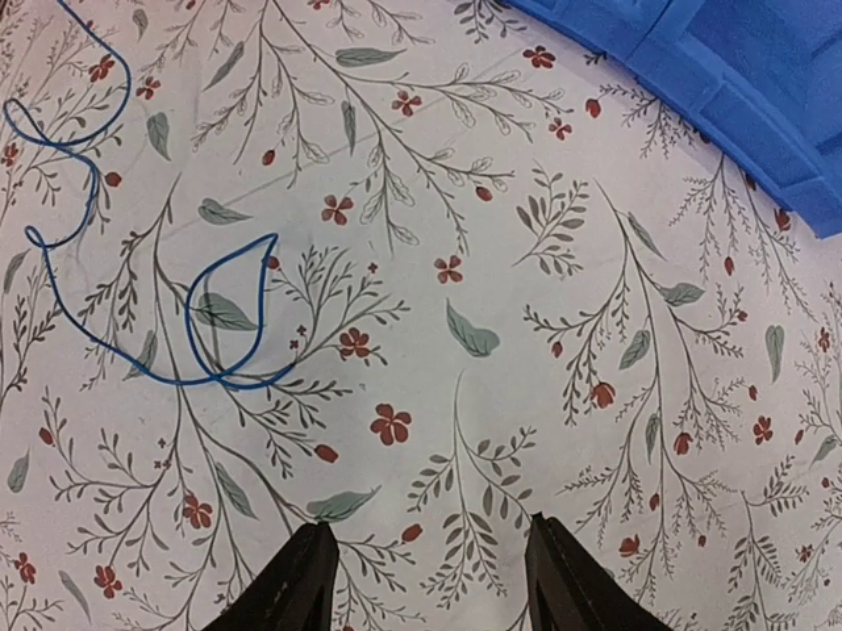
Judging by the wrist camera, the tool tip reaches alignment with the smooth blue plastic bin located at (750,69) by moving up.
Measured sideways from the fingers, the position of the smooth blue plastic bin located at (750,69) is 22.7 centimetres to the right.
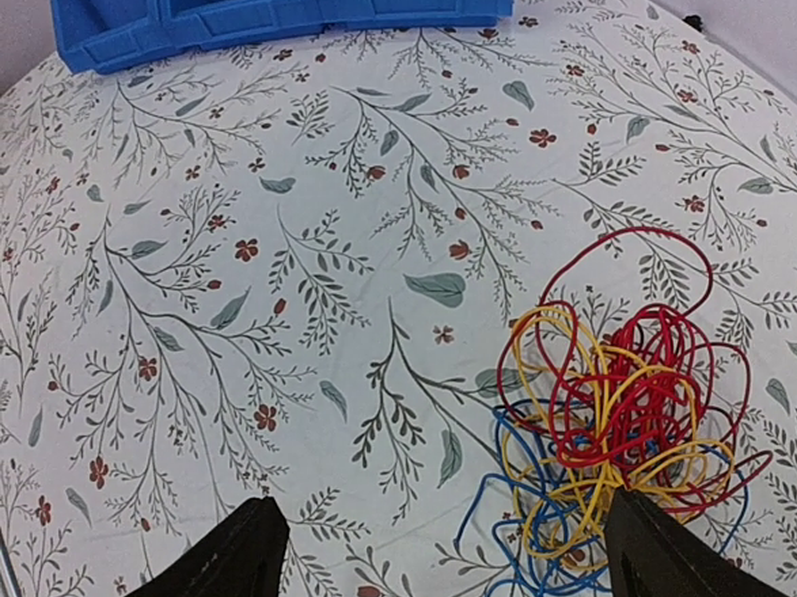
Judging by the wrist camera, the tool tip reaches alignment with the smooth blue plastic bin located at (215,4) by moving up.
Measured sideways from the fingers, the position of the smooth blue plastic bin located at (215,4) is 19.0 centimetres to the left.
